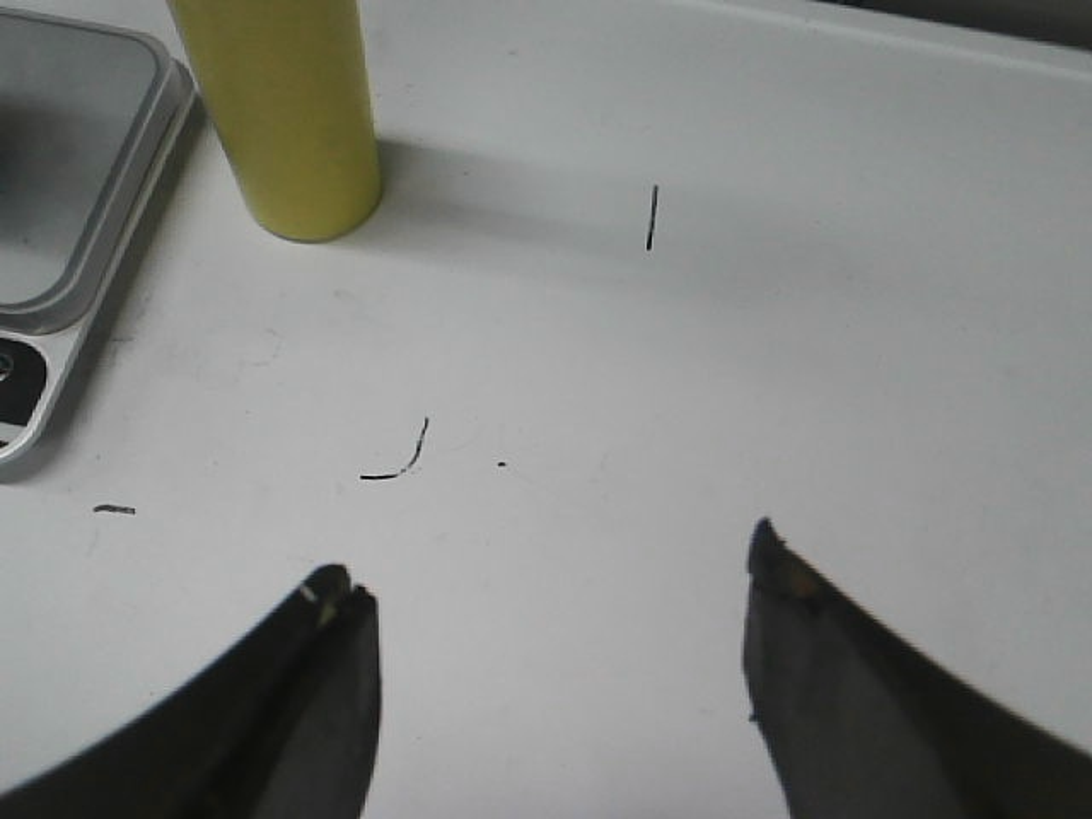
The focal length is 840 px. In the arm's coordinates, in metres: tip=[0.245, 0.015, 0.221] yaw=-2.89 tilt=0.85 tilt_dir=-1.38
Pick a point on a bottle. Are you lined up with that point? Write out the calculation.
Bottle: pixel (287, 111)
Where the gripper would land if lowered vertically: (522, 752)
Offset right in the picture ≈ -0.088 m
Offset up in the picture ≈ 0.207 m
Picture right, in the arm's axes = (cos(yaw), sin(yaw)) = (cos(-2.89), sin(-2.89)) = (-0.969, -0.249)
Picture up, in the arm's axes = (-sin(yaw), cos(yaw)) = (0.249, -0.969)
Move = offset right × picture right + offset up × picture up = -0.088 × (-0.969, -0.249) + 0.207 × (0.249, -0.969) = (0.137, -0.179) m
Goal = tip + move = (0.245, 0.015) + (0.137, -0.179) = (0.382, -0.164) m
Distance to move = √(0.137² + (-0.179)²) = 0.225 m
Lined up (within 0.02 m)? 0.225 ≥ 0.02, so no
